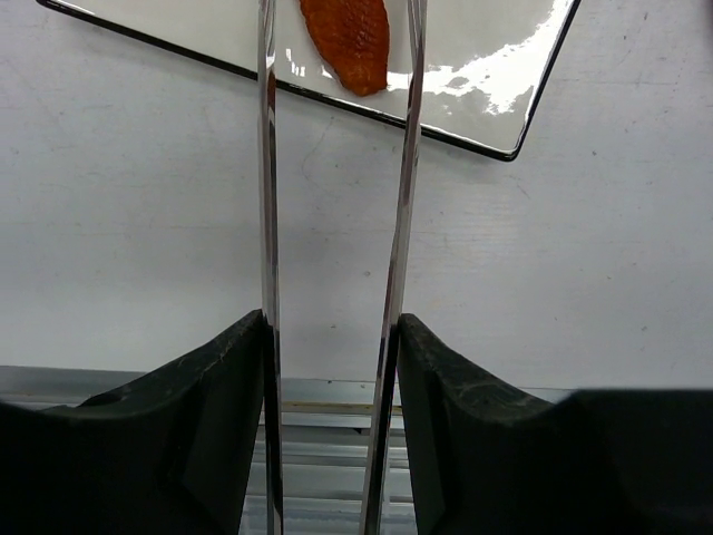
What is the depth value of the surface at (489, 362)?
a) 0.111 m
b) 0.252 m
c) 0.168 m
b) 0.252 m
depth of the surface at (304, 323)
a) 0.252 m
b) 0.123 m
a) 0.252 m
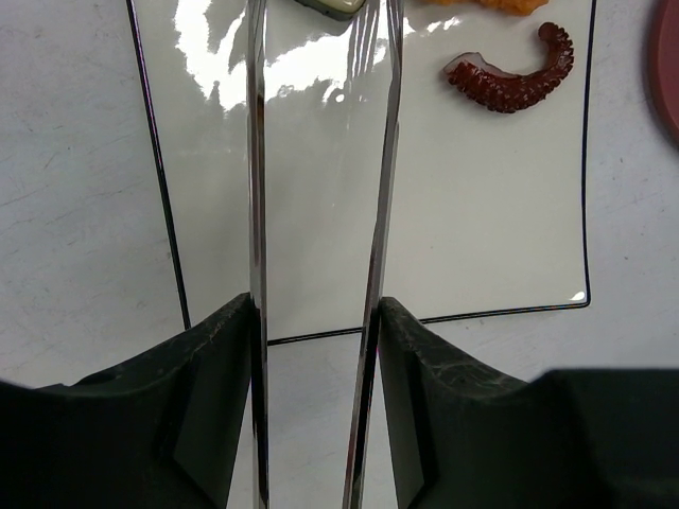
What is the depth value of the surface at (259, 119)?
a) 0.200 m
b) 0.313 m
a) 0.200 m
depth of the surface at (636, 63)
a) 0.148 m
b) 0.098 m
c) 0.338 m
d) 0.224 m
d) 0.224 m
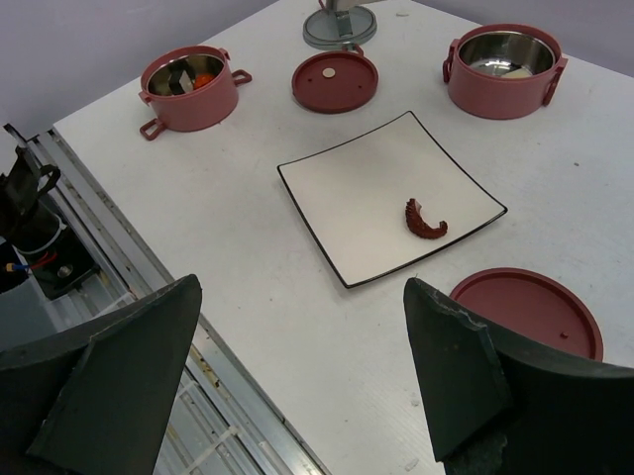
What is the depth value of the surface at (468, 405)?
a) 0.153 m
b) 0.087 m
b) 0.087 m
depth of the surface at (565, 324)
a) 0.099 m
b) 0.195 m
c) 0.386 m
c) 0.386 m
